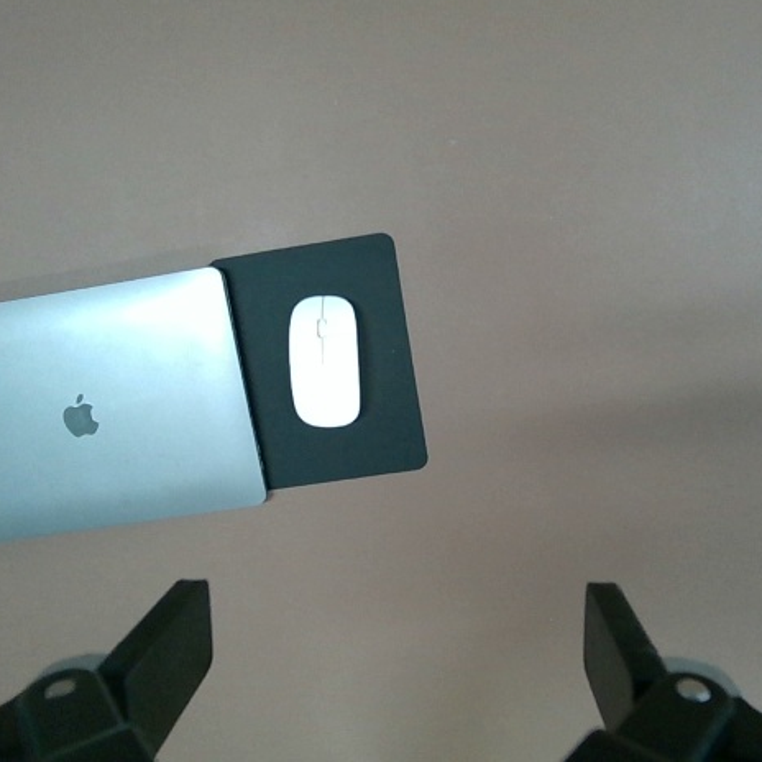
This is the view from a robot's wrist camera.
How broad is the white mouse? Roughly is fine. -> Close to 0.06 m.
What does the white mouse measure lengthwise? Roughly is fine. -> Somewhere around 0.11 m.
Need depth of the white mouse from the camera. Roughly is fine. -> Approximately 0.53 m.
